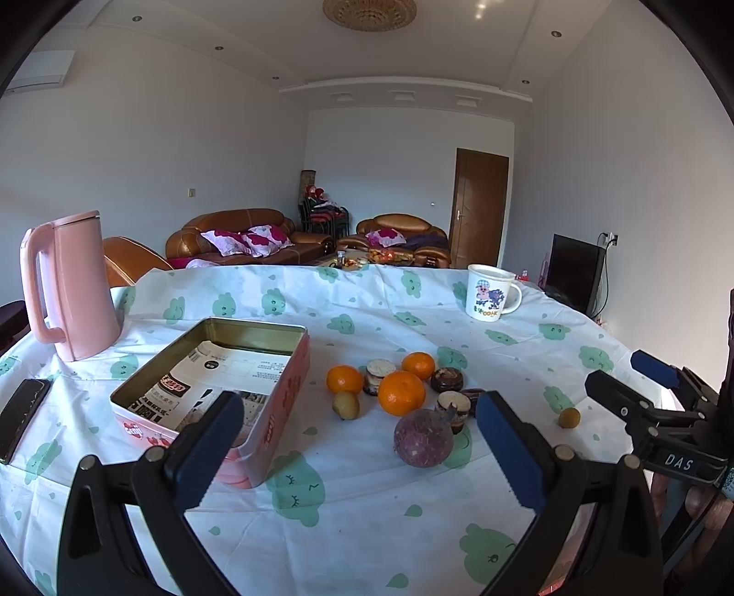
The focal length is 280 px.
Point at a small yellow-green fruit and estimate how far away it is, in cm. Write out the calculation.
Pixel: (346, 405)
Opposite edges: (346, 391), (346, 420)
Span in the image = 420 − 391 = 29 px
Actual span ≈ 2.7 cm
Depth = focal length × actual span / span in the image = 280 × 2.7 / 29 = 26.1 cm
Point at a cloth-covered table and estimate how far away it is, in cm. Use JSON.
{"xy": [367, 527], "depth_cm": 15.0}
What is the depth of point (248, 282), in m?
0.497
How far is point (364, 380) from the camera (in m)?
0.300
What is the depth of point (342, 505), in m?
0.167
